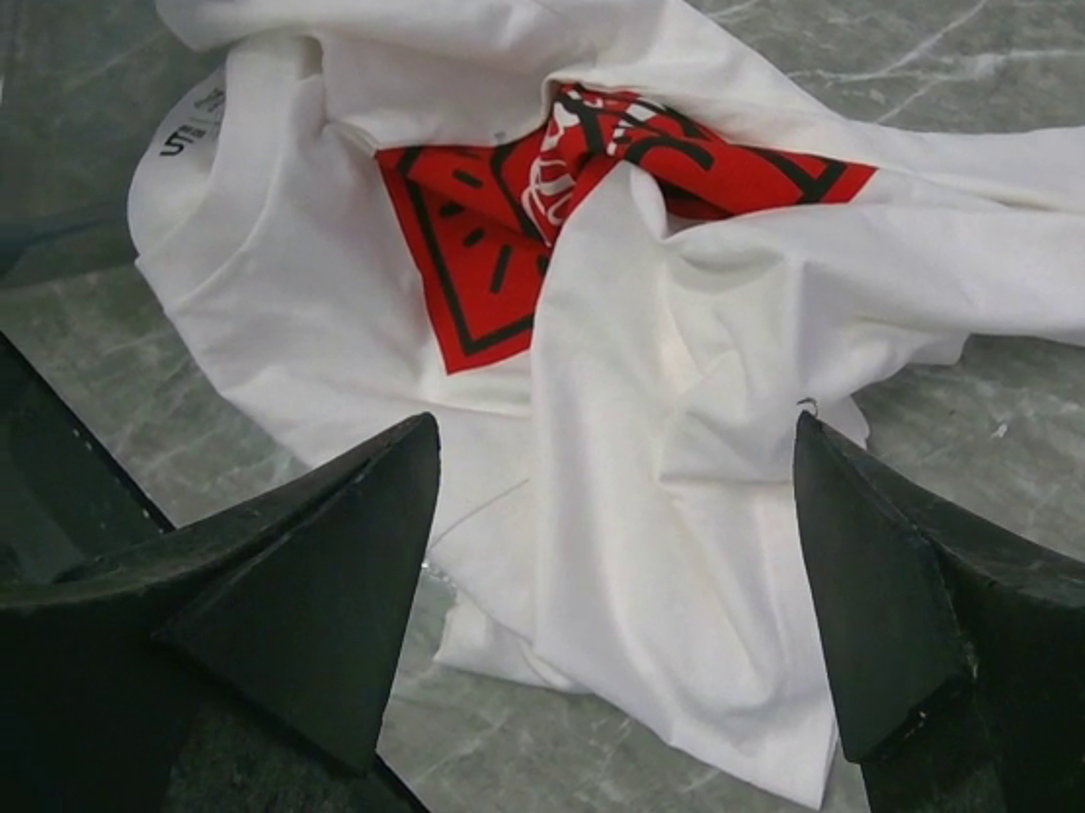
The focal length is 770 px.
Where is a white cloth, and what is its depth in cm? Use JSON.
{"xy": [617, 531], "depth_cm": 32.4}
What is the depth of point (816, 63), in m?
0.394
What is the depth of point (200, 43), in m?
0.326
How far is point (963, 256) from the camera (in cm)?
31.2
